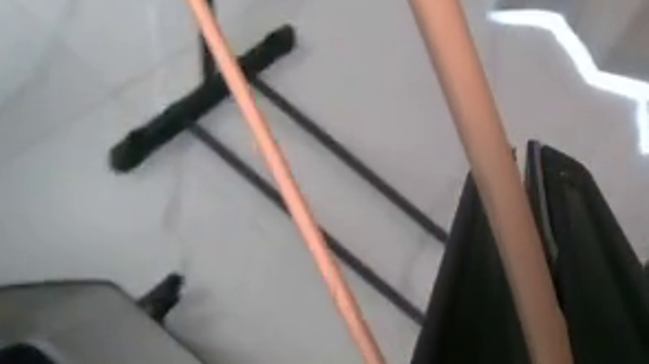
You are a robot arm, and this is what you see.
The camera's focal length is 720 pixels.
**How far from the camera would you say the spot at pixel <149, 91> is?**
approximately 1.31 metres

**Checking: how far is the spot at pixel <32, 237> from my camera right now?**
approximately 1.17 metres

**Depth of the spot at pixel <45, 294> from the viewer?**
approximately 0.87 metres

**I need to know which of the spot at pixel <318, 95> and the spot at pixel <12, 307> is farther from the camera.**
the spot at pixel <318, 95>

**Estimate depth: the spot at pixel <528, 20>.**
approximately 1.47 metres

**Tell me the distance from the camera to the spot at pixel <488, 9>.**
approximately 1.48 metres

